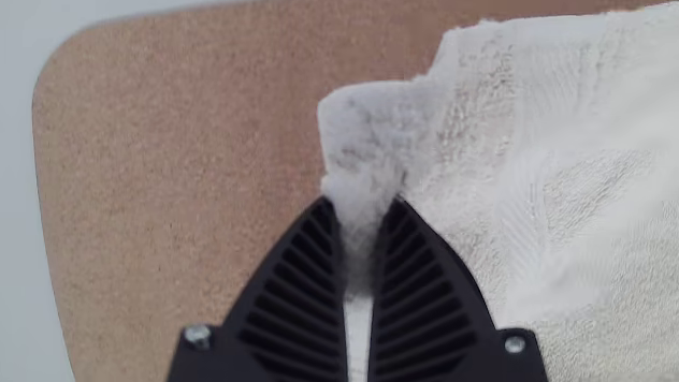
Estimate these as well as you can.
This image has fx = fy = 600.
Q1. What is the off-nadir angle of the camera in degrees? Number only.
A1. 7

